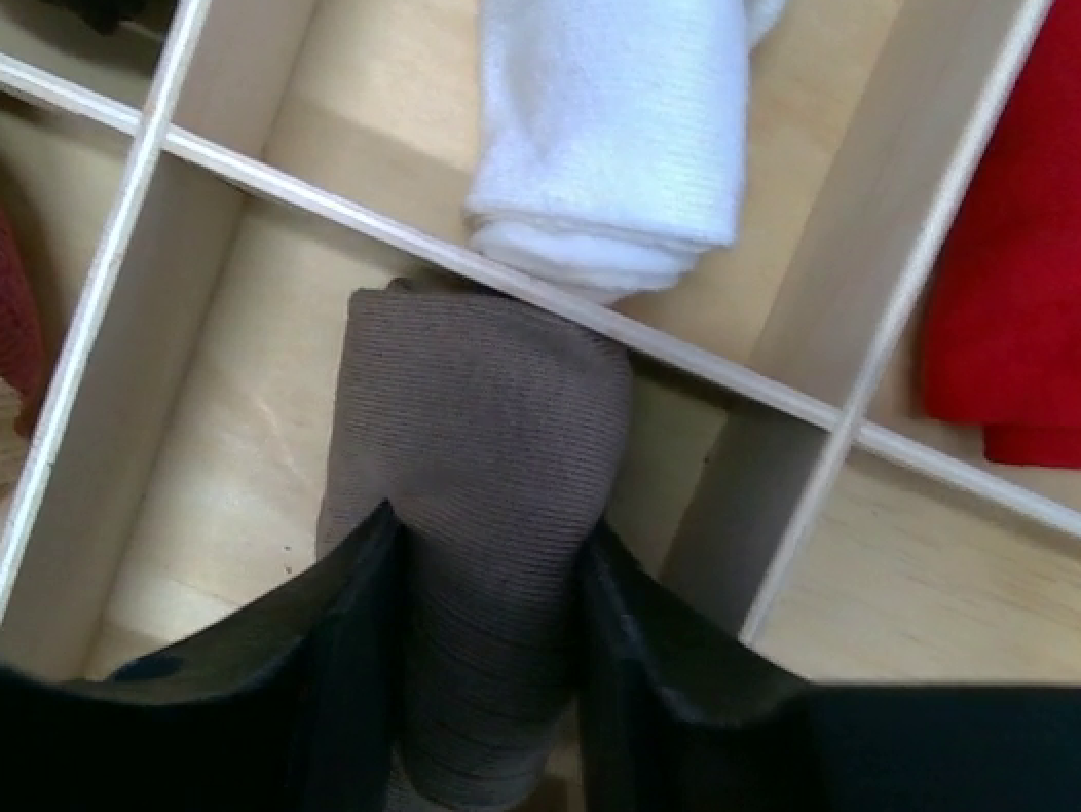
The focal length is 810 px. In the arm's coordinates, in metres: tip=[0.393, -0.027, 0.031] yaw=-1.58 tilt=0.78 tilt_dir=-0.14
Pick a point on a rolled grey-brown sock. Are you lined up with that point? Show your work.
Rolled grey-brown sock: at (479, 447)
Where the gripper would land if lowered vertically: (495, 526)
Gap right in the image ≈ -0.004 m
Gap up in the image ≈ 0.018 m
Image right, in the arm's axes = (cos(yaw), sin(yaw)) = (cos(-1.58), sin(-1.58)) = (-0.009, -1.000)
Image up, in the arm's axes = (-sin(yaw), cos(yaw)) = (1.000, -0.009)
Move = gap right × image right + gap up × image up = -0.004 × (-0.009, -1.000) + 0.018 × (1.000, -0.009) = (0.018, 0.004) m
Goal = tip + move = (0.393, -0.027) + (0.018, 0.004) = (0.411, -0.023) m
Length of the move = √(0.018² + 0.004²) = 0.018 m
Lined up (within 0.02 m)? 0.018 < 0.02, so yes
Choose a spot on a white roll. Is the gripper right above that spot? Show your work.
White roll: at (621, 95)
Where the gripper would land if lowered vertically: (495, 526)
Gap right in the image ≈ 0.015 m
Gap up in the image ≈ 0.069 m
Image right, in the arm's axes = (cos(yaw), sin(yaw)) = (cos(-1.58), sin(-1.58)) = (-0.009, -1.000)
Image up, in the arm's axes = (-sin(yaw), cos(yaw)) = (1.000, -0.009)
Move = gap right × image right + gap up × image up = 0.015 × (-0.009, -1.000) + 0.069 × (1.000, -0.009) = (0.069, -0.016) m
Goal = tip + move = (0.393, -0.027) + (0.069, -0.016) = (0.462, -0.043) m
Length of the move = √(0.069² + (-0.016)²) = 0.071 m
Lined up (within 0.02 m)? 0.071 ≥ 0.02, so no
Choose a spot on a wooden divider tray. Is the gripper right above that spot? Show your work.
Wooden divider tray: at (120, 262)
Where the gripper would land if lowered vertically: (495, 526)
Gap right in the image ≈ -0.055 m
Gap up in the image ≈ 0.044 m
Image right, in the arm's axes = (cos(yaw), sin(yaw)) = (cos(-1.58), sin(-1.58)) = (-0.009, -1.000)
Image up, in the arm's axes = (-sin(yaw), cos(yaw)) = (1.000, -0.009)
Move = gap right × image right + gap up × image up = -0.055 × (-0.009, -1.000) + 0.044 × (1.000, -0.009) = (0.044, 0.055) m
Goal = tip + move = (0.393, -0.027) + (0.044, 0.055) = (0.437, 0.028) m
Length of the move = √(0.044² + 0.055²) = 0.070 m
Lined up (within 0.02 m)? 0.070 ≥ 0.02, so no
